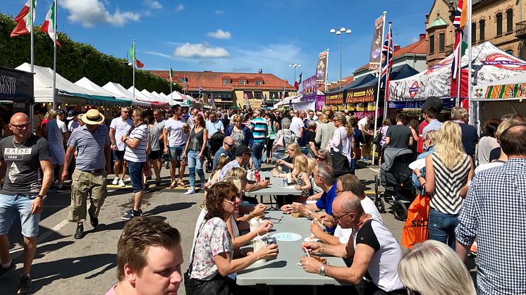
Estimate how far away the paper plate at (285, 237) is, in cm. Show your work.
Edges: (272, 236), (301, 236)
Real size ≈ 29.1 cm
Apparent size = 301 − 272 = 29 px
Focal length ≈ 350 px
Distance = focal length × real size ÷ apparent size = 350 × 29.1 ÷ 29 = 351.2 cm
